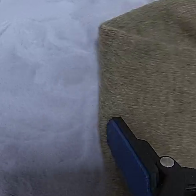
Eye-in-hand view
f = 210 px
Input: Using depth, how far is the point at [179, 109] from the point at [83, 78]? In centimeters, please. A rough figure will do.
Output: Approx. 6 cm.
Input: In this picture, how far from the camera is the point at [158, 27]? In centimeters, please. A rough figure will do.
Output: Approx. 13 cm.
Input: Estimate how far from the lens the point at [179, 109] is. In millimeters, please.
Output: Approx. 119 mm.
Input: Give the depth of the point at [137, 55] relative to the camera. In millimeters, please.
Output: Approx. 125 mm.
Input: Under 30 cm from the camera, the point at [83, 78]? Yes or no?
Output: Yes.
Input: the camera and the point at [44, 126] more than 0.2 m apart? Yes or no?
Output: No.
